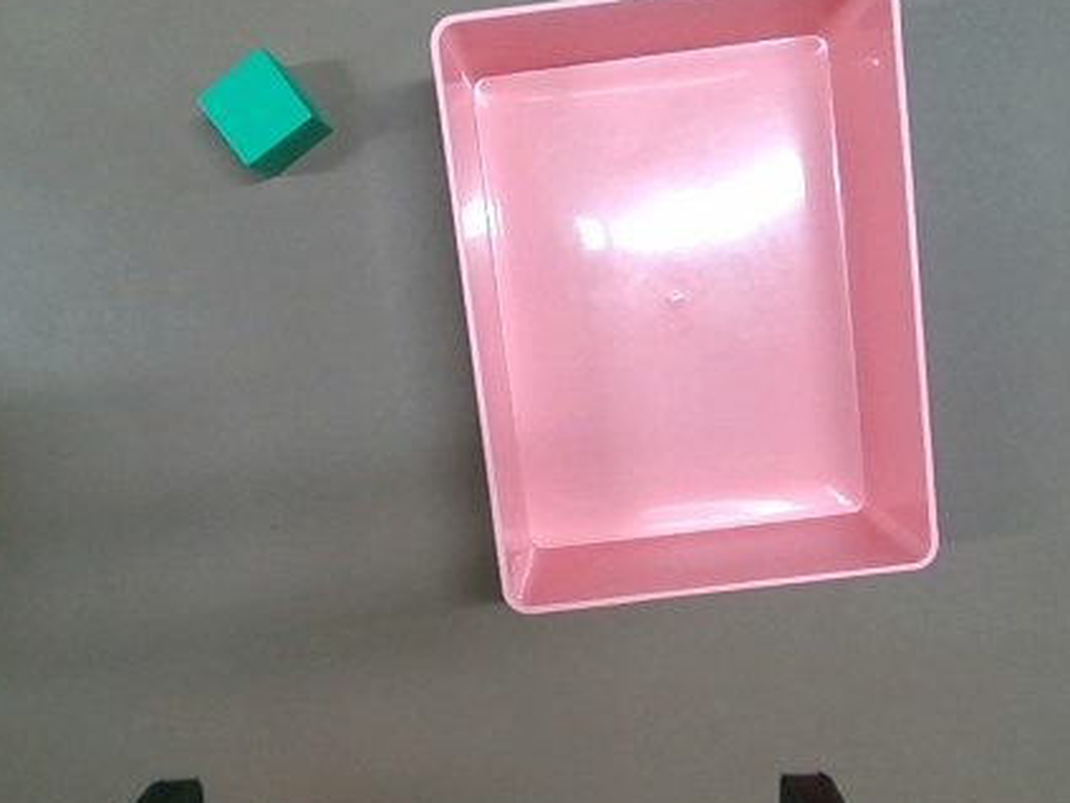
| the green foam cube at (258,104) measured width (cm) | 5.1 |
